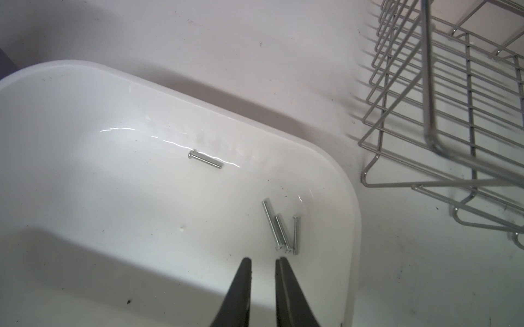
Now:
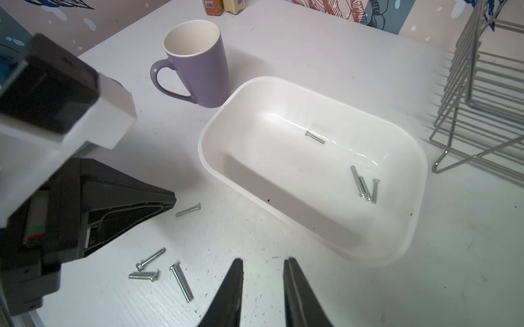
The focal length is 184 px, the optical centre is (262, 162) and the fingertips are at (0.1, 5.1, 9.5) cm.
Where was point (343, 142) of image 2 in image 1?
[248, 162]
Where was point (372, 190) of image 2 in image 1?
[293, 235]
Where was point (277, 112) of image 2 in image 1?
[132, 124]
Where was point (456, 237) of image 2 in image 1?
[387, 268]
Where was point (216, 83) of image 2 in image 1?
out of view
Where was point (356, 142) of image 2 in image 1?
[266, 163]
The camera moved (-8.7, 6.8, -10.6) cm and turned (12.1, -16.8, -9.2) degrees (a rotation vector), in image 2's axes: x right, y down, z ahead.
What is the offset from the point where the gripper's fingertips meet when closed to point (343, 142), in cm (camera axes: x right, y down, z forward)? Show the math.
Match in image 1: (248, 162)
Lens distortion: small
Without the rotation = (248, 162) rotated by (-12.1, 16.8, 9.2) degrees = (300, 204)
Disparity in y = 204 - 142 = 62 px
Pixels from centre = 204 - 162 = 42 px
Depth = (focal length * move down - pixels from centre * move ahead) / disparity = (184 * 6.8 - 42 * (-10.6)) / 62 = (1251.2 - (-445.2)) / 62 = 1696.4 / 62 = 27.4 cm
Right of the camera ≈ 12.1 cm
Down from the camera ≈ -2.8 cm
Offset = (right, down, depth) - fingertips = (12.1, -2.8, 27.4) - (0.1, 5.1, 9.5) = (12.0, -7.9, 17.9) cm
Would closing now pinch that exact spot? no
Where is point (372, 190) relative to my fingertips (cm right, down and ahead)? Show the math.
Match in image 1: (293, 235)
Lens distortion: small
Without the rotation = (293, 235) rotated by (-12.1, 16.8, 9.2) degrees = (342, 305)
Disparity in y = 305 - 190 = 115 px
Pixels from centre = 305 - 162 = 143 px
Depth = (focal length * move down - pixels from centre * move ahead) / disparity = (184 * 6.8 - 143 * (-10.6)) / 115 = (1251.2 - (-1515.8)) / 115 = 2767 / 115 = 24.1 cm
Right of the camera ≈ 14.5 cm
Down from the camera ≈ 3.5 cm
Offset = (right, down, depth) - fingertips = (14.5, 3.5, 24.1) - (0.1, 5.1, 9.5) = (14.4, -1.6, 14.6) cm
Would closing now pinch that exact spot? no
